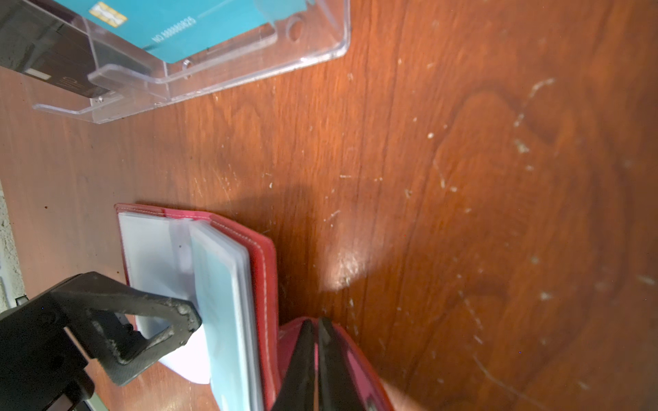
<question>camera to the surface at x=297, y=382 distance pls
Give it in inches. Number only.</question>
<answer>2.5</answer>
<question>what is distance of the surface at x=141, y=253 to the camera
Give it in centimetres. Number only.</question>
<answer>15.3</answer>
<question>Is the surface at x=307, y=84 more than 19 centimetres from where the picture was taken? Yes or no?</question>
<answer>No</answer>
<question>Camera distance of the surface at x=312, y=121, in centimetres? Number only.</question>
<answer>8.4</answer>
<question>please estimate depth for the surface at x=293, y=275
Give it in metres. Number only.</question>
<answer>0.100</answer>
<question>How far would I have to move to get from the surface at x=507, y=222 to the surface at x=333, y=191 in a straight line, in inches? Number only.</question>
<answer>2.0</answer>
